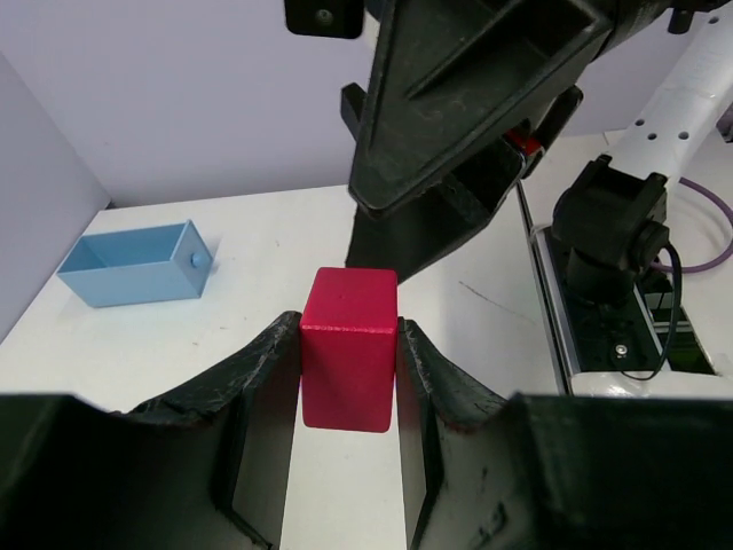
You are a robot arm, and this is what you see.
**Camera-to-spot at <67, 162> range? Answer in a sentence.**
In camera coordinates, the spot at <67, 162> has a depth of 28.4 in.

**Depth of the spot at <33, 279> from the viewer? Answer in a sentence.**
The range from the camera to the spot at <33, 279> is 25.5 in.

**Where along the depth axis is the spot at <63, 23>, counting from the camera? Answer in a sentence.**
The range from the camera to the spot at <63, 23> is 23.5 in.

